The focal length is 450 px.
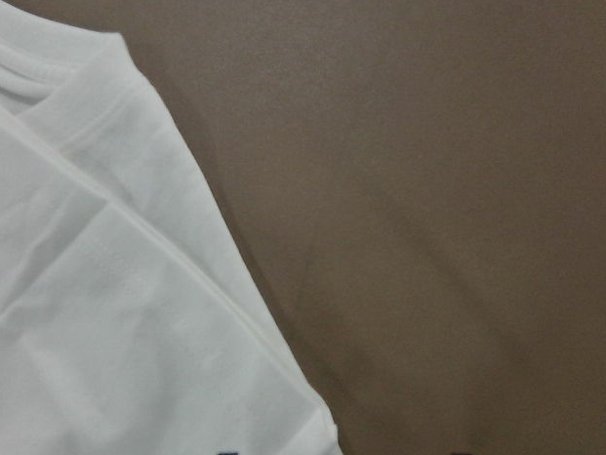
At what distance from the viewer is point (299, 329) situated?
16.8 centimetres

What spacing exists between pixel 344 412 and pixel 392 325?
35mm

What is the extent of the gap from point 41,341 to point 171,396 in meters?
0.055

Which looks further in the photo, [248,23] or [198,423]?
[248,23]

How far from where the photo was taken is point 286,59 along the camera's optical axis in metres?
0.189

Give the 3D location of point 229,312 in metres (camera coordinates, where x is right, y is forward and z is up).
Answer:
(-0.027, 0.168, -0.032)

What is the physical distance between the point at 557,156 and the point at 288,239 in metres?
0.108

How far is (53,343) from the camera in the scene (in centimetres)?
17.1

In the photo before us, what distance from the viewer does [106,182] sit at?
18.2 centimetres

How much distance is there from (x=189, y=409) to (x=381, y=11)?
176 mm

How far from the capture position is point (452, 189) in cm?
17.3

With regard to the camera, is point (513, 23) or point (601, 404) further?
point (513, 23)

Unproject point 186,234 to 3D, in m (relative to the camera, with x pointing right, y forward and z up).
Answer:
(-0.045, 0.176, -0.003)

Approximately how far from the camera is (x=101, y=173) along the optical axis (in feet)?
0.600

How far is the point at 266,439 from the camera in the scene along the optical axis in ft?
0.523

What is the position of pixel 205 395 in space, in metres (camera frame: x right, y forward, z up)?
(-0.035, 0.164, -0.061)

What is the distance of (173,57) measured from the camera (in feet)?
0.635

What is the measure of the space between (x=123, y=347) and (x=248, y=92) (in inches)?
4.40

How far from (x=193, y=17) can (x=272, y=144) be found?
0.227ft

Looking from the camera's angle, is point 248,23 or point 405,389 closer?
point 405,389

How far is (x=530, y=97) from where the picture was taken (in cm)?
17.8
